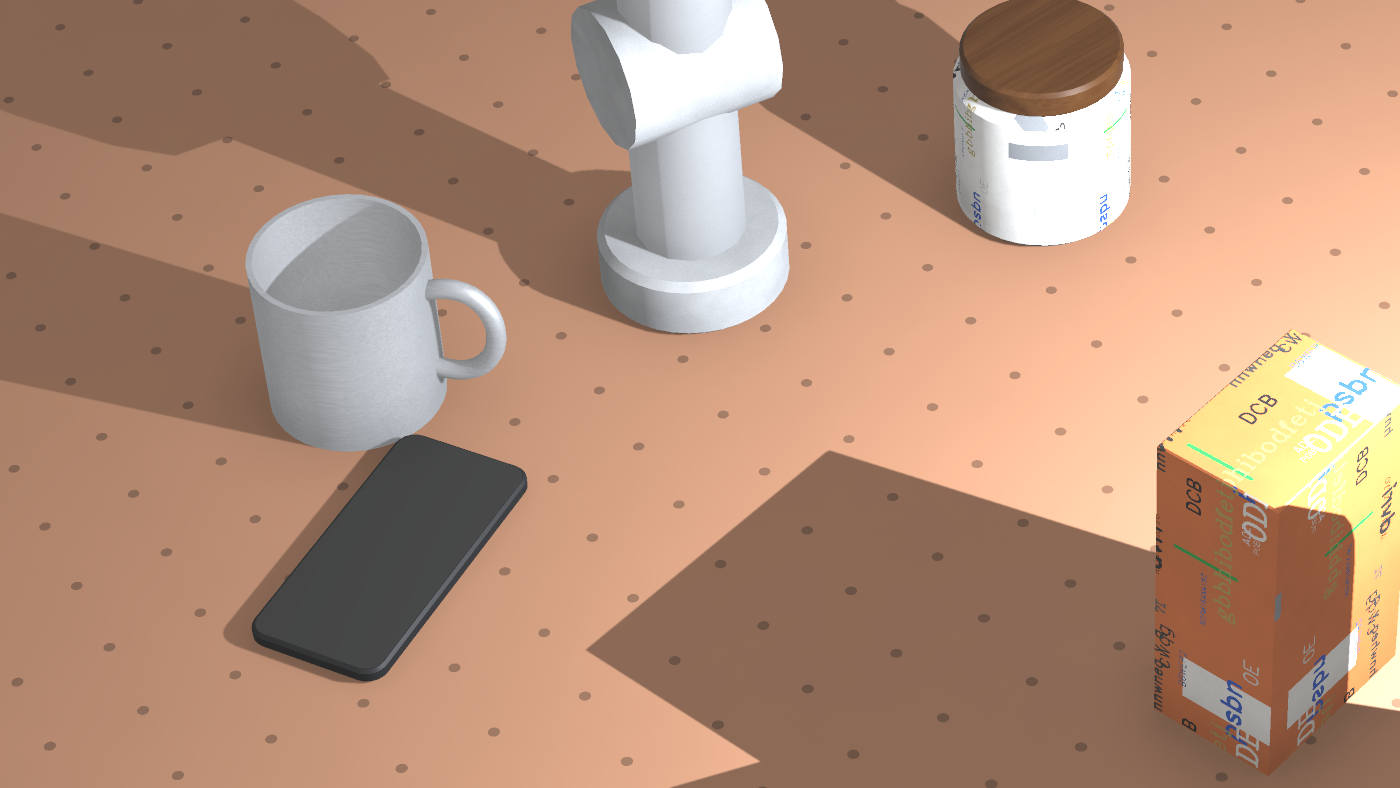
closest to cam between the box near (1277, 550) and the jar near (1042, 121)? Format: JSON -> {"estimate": "box"}
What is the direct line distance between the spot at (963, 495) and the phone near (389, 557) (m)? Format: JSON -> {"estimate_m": 0.28}
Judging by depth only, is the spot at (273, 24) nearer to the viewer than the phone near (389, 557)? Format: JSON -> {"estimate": false}
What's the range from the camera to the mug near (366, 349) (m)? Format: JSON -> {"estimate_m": 2.09}
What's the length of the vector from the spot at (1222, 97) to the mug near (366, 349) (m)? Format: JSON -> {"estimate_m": 0.50}
